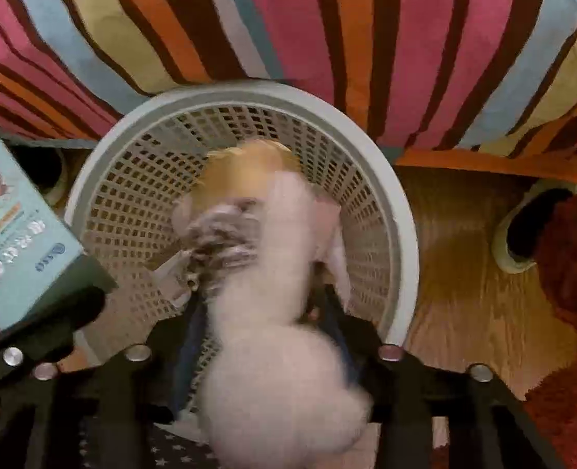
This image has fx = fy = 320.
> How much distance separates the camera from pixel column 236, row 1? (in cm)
11.6 cm
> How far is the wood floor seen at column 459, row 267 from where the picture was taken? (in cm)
36.1 cm
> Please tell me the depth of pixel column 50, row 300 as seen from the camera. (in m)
0.085 m
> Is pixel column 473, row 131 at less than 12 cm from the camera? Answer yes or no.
no
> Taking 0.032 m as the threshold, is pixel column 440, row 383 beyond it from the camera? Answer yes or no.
yes
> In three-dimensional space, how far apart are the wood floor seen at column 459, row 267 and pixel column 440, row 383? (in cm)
33.6 cm
